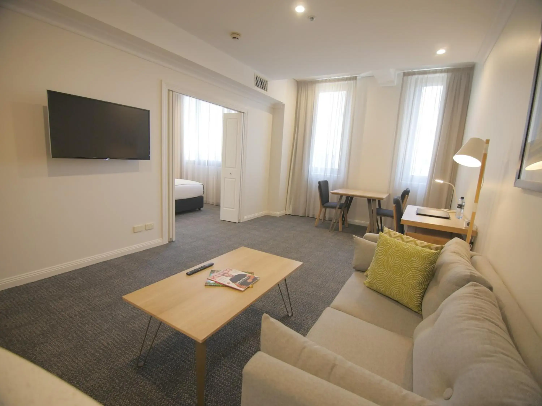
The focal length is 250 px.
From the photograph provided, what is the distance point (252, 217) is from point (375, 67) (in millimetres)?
3432

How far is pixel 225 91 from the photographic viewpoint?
13.5 ft

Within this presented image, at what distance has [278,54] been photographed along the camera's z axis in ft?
11.7

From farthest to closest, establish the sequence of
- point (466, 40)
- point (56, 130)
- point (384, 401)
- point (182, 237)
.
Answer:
1. point (182, 237)
2. point (466, 40)
3. point (56, 130)
4. point (384, 401)

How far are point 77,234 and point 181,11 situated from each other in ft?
8.44

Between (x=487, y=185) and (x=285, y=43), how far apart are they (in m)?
2.72

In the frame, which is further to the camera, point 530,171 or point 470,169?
point 470,169

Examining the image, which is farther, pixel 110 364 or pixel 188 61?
pixel 188 61

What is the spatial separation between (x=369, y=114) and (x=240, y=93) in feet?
8.42

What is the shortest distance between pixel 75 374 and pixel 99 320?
0.50 metres

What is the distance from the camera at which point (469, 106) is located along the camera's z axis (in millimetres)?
4066

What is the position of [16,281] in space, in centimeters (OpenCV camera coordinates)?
(-228, 70, 227)

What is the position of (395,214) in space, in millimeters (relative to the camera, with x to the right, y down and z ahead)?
(1667, 149, 3398)

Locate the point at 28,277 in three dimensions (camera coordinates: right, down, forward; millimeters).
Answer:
(-2238, 690, 2336)

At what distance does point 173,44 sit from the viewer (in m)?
2.97

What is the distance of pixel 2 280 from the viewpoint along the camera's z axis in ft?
7.22

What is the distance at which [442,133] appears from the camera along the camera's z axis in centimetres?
434

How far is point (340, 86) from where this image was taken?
518 centimetres

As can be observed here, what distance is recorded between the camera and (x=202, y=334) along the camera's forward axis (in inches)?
46.8

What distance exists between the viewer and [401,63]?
11.9 ft

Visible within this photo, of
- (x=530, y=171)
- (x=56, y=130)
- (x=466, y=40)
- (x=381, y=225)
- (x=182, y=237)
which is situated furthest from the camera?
(x=381, y=225)

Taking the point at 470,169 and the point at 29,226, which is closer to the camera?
the point at 29,226

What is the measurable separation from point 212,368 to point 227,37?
3482 millimetres
